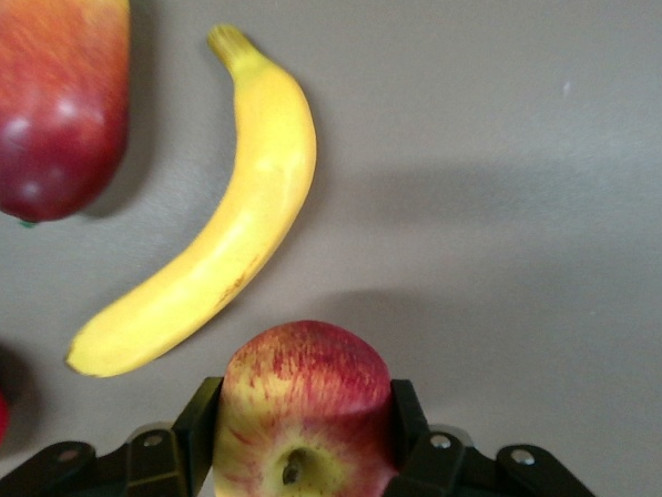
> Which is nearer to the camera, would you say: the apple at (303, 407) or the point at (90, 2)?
The nearer one is the apple at (303, 407).
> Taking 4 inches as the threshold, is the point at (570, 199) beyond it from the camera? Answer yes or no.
Yes.
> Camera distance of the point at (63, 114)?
The camera is 7.1 inches from the point at (63, 114).
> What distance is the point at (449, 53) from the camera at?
The depth is 8.8 inches.
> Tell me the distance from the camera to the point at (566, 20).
Its depth is about 8.7 inches.
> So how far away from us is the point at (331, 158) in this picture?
9.1 inches or so.
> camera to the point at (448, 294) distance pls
The point at (448, 294) sits about 9.3 inches away.
